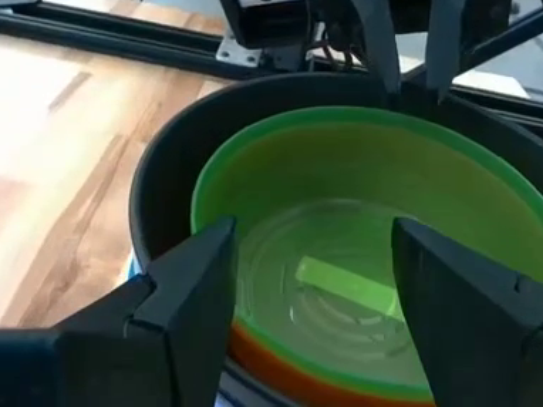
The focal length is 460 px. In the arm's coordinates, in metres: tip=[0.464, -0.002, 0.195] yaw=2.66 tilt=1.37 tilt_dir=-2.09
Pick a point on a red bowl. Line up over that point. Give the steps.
Red bowl: pixel (302, 382)
Going straight down, the gripper lands: below the picture
Offset right in the picture ≈ 0.003 m
Offset up in the picture ≈ -0.018 m, ignoring height (the point only appears above the landing spot because of the viewpoint)
Picture right, in the arm's axes = (cos(yaw), sin(yaw)) = (cos(2.66), sin(2.66)) = (-0.886, 0.463)
Picture up, in the arm's axes = (-sin(yaw), cos(yaw)) = (-0.463, -0.886)
Move = offset right · picture right + offset up · picture up = 0.003 · (-0.886, 0.463) + (-0.018) · (-0.463, -0.886) = (0.006, 0.017) m
Goal = tip + move = (0.464, -0.002) + (0.006, 0.017) = (0.470, 0.015) m
Distance to move = √(0.006² + 0.017²) = 0.018 m
Already lined up (within 0.02 m)? 0.018 < 0.02, so yes
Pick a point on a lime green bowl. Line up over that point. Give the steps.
Lime green bowl: pixel (375, 215)
Going straight down, the gripper lands: below the picture
Offset right in the picture ≈ 0.039 m
Offset up in the picture ≈ 0.066 m
Picture right, in the arm's axes = (cos(yaw), sin(yaw)) = (cos(2.66), sin(2.66)) = (-0.886, 0.463)
Picture up, in the arm's axes = (-sin(yaw), cos(yaw)) = (-0.463, -0.886)
Move = offset right · picture right + offset up · picture up = 0.039 · (-0.886, 0.463) + 0.066 · (-0.463, -0.886) = (-0.065, -0.040) m
Goal = tip + move = (0.464, -0.002) + (-0.065, -0.040) = (0.399, -0.042) m
Distance to move = √((-0.065)² + (-0.040)²) = 0.076 m
Already lined up (within 0.02 m)? 0.076 ≥ 0.02, so no
